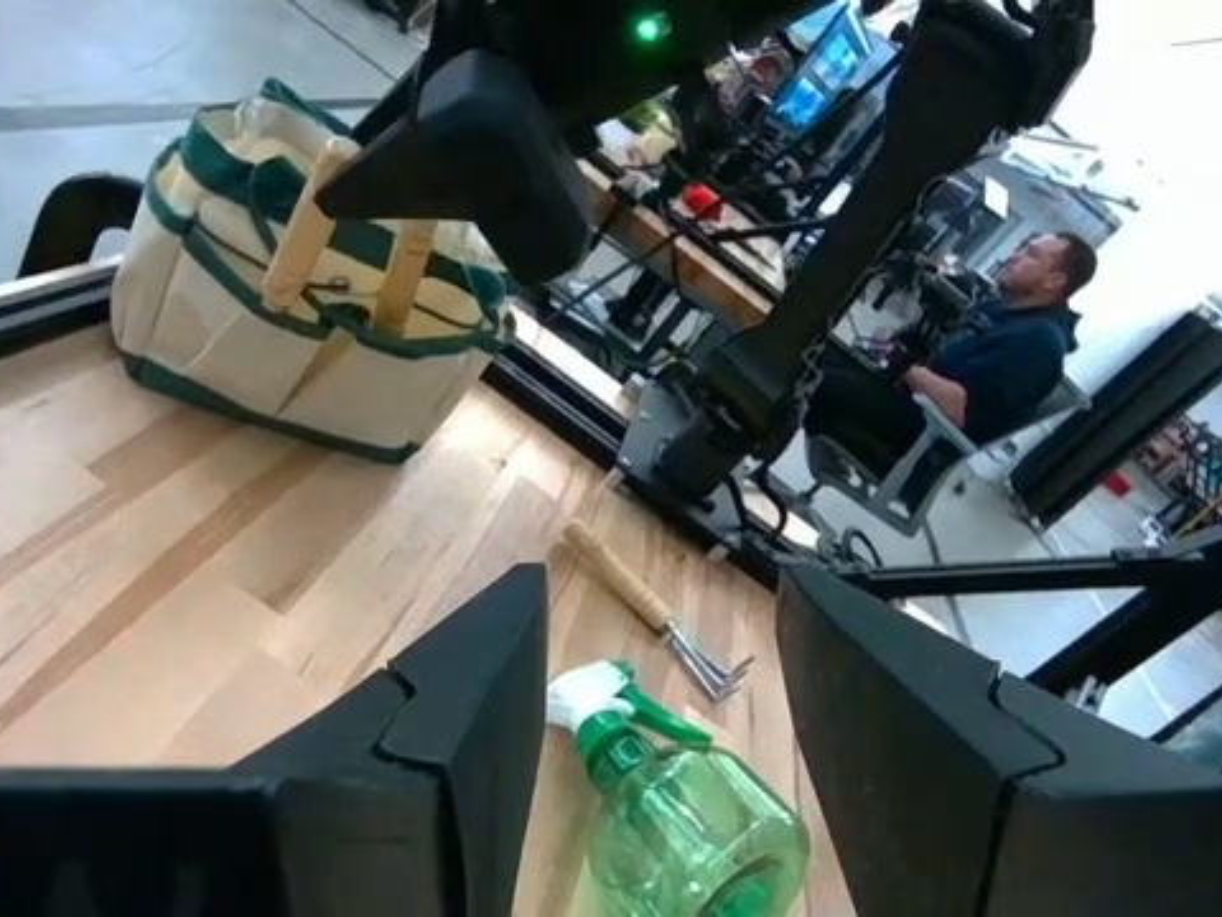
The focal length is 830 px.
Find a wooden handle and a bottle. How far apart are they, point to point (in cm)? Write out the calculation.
Wooden handle: pixel (645, 602), depth ≈ 56.2 cm
Bottle: pixel (696, 854), depth ≈ 33.0 cm
Difference in the image plane ≈ 6.3 cm
Depth difference = 56.2 - 33.0 = 23.2 cm
Total distance = √(difference in the image plane² + depth difference²) = √(6.3² + 23.2²) = 24.0 cm
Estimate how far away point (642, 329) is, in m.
2.966
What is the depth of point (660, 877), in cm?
34.0
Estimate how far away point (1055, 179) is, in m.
4.980
